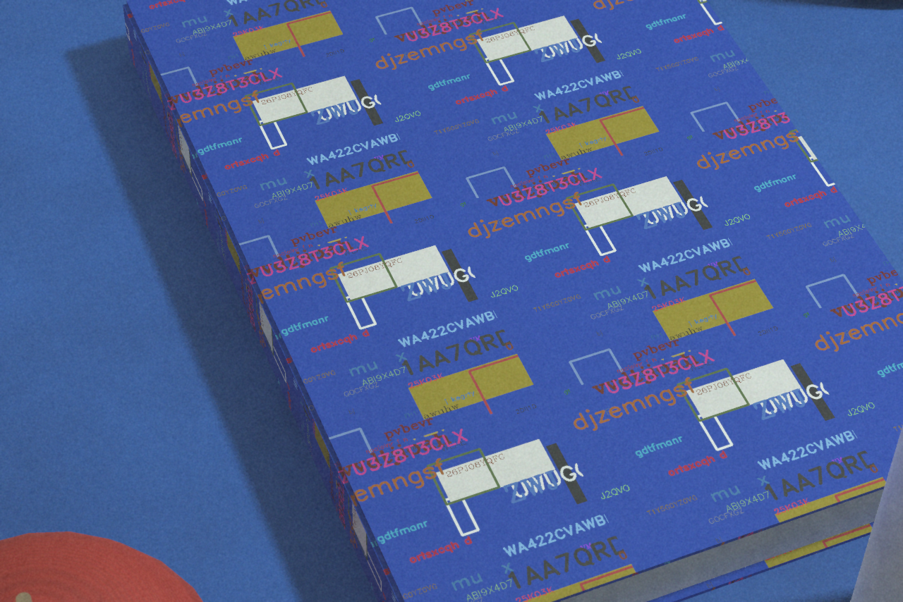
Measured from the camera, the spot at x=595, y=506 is 44cm away.
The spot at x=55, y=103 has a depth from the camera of 54cm.
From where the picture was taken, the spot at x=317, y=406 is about 46cm away.
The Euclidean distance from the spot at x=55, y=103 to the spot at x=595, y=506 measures 18cm.
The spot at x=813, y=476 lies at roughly 45cm from the camera.
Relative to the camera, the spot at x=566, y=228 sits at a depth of 49cm.
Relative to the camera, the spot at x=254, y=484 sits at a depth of 47cm.
